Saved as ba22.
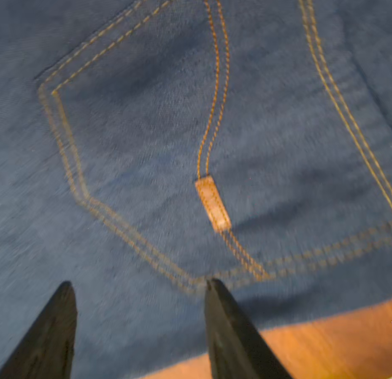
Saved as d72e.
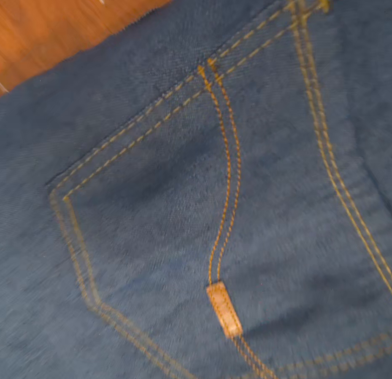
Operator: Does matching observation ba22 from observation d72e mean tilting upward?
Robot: No.
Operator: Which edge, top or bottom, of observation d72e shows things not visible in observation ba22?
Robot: Top.
